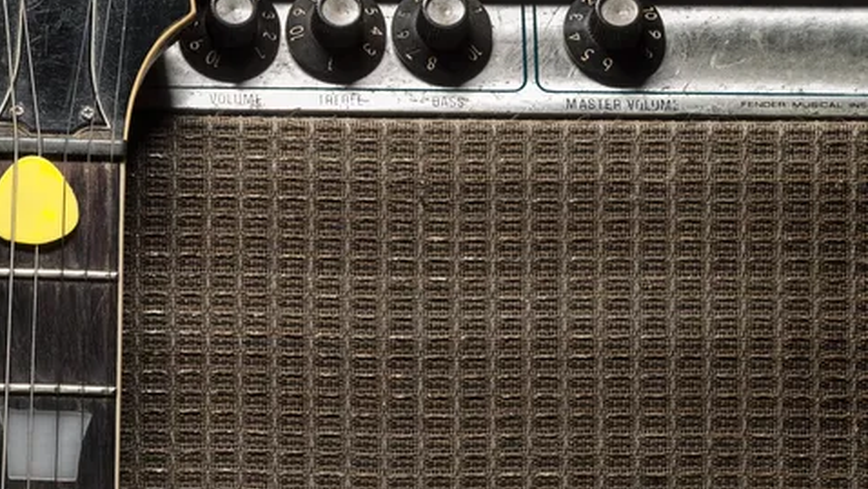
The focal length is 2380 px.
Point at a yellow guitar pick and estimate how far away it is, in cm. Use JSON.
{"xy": [33, 204], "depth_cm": 69.4}
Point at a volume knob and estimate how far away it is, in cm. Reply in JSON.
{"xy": [616, 37], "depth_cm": 72.2}
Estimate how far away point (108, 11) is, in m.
0.708
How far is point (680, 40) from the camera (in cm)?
73.8
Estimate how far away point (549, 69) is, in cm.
73.3
